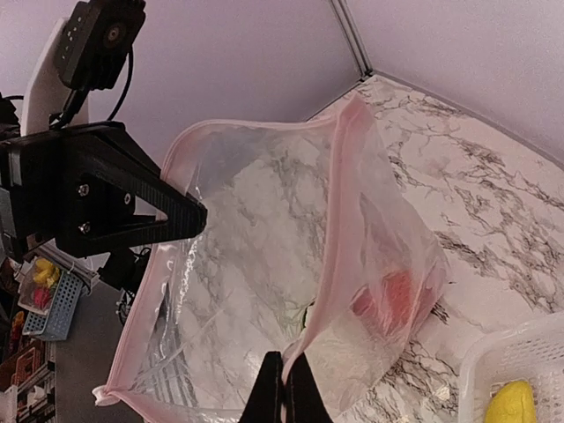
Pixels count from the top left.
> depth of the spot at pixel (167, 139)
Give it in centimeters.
Maybe 68.7 cm.
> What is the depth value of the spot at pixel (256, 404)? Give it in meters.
Close to 0.062 m.
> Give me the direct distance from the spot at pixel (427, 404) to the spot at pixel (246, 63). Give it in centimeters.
I'd say 73.7 cm.
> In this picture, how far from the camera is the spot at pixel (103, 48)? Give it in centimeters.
Somewhere near 11.9 cm.
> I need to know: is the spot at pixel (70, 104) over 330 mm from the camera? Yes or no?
No
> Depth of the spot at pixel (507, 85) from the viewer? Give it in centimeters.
Somewhere near 38.1 cm.
